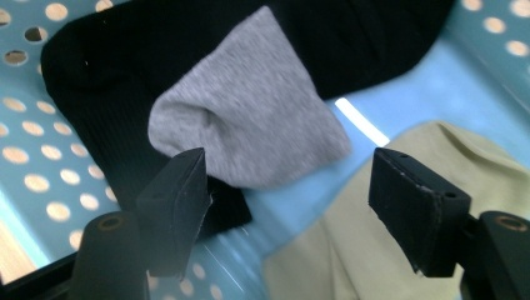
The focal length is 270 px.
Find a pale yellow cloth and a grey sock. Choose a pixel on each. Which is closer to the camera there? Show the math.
Pale yellow cloth: pixel (343, 261), depth ≈ 15.1 cm
Grey sock: pixel (244, 109), depth ≈ 12.8 cm
Depths: 12.8 < 15.1
Closer to the camera: grey sock
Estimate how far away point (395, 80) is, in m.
0.15
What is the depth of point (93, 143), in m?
0.14
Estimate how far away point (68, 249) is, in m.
0.10
